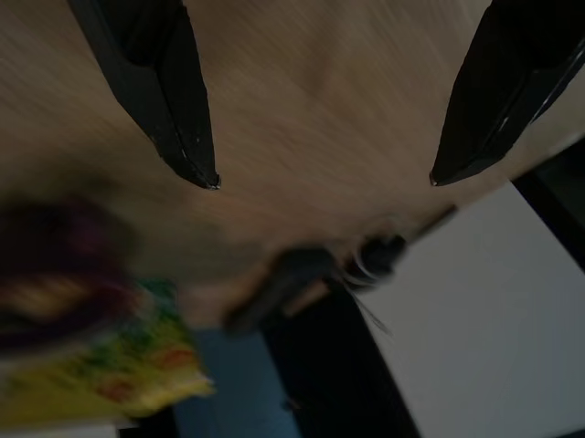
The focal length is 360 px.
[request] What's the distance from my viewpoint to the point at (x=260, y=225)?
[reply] Approximately 36.0 centimetres.
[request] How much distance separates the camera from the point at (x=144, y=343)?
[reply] Approximately 29.4 centimetres.
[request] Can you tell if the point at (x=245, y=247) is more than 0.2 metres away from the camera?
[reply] Yes.
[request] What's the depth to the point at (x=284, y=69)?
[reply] Approximately 19.3 centimetres.
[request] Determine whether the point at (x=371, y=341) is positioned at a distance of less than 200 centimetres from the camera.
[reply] Yes.
